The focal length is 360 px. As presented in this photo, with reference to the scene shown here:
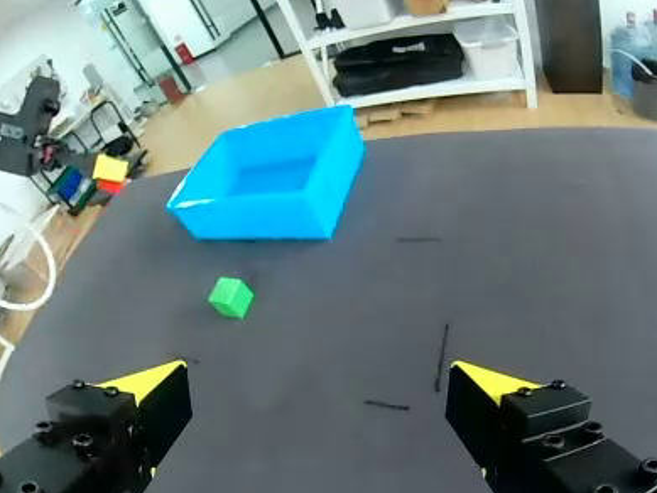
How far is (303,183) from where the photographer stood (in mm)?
481

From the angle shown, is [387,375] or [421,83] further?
[421,83]

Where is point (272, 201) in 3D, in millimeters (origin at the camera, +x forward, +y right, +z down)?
(360, -57, -46)

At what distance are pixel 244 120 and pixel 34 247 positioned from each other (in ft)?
7.678

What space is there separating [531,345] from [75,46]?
5.671m

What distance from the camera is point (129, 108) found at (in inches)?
160.43

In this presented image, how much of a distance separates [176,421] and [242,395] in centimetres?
22.5

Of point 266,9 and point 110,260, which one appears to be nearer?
point 110,260

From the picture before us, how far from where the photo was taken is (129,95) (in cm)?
408.9

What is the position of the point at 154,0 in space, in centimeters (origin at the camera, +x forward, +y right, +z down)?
(318.8, -210.8, -296.9)

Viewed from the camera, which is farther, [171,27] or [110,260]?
[171,27]

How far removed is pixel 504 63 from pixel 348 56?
0.861 metres

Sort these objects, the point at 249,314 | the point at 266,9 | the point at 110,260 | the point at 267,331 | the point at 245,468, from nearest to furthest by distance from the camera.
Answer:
the point at 245,468 → the point at 267,331 → the point at 249,314 → the point at 110,260 → the point at 266,9

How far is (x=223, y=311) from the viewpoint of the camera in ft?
1.204

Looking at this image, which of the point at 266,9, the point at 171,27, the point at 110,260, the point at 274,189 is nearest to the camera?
the point at 274,189

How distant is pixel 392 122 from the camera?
185.7 cm

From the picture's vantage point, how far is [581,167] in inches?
12.42

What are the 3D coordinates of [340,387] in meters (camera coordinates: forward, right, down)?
(0.277, 0.010, 0.115)

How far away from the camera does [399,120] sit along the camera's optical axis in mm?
1838

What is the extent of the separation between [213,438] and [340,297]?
7.12 inches

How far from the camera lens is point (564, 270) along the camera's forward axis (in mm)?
258

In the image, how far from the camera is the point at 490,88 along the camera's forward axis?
5.049ft

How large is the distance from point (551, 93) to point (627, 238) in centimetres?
177.2
